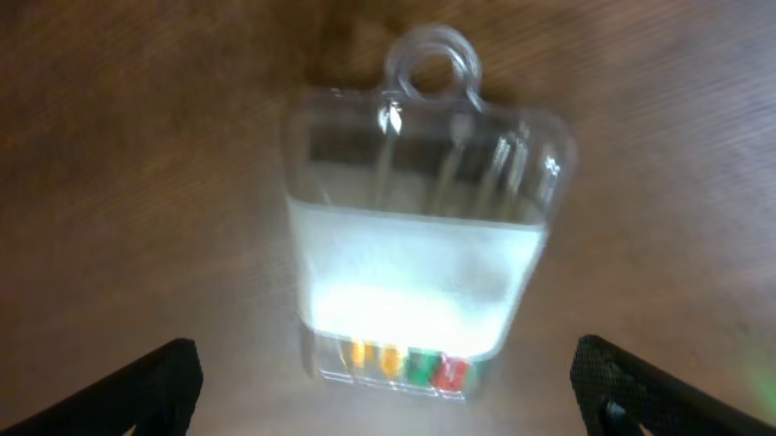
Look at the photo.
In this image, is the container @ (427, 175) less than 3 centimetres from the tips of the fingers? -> No
